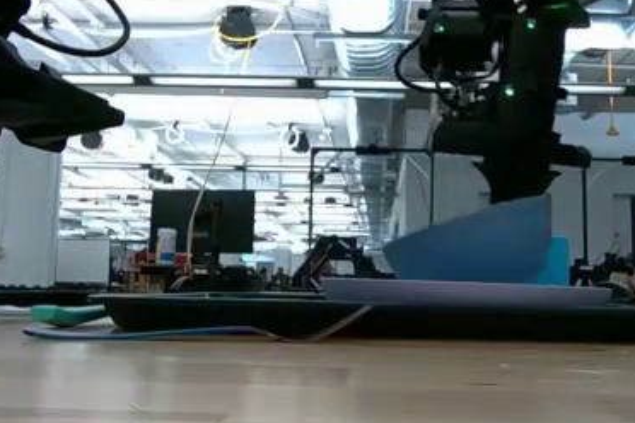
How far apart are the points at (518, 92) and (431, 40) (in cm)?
10.0
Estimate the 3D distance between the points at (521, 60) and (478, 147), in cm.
10.7
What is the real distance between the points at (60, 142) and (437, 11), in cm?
36.3
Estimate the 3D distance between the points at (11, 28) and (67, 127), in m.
0.086
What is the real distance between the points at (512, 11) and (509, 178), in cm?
16.0
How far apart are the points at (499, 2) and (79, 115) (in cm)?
37.1
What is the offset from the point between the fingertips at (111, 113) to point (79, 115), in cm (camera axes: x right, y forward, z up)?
-1.2, -2.1, -0.6
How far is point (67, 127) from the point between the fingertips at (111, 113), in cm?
4.1
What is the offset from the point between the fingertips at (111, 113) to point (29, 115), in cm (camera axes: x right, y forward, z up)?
-3.9, -3.1, -0.8
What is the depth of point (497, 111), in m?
0.519
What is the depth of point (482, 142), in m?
0.454
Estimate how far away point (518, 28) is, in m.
0.500
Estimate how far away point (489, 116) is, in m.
0.530
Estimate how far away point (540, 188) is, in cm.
53.0
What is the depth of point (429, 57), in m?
0.542
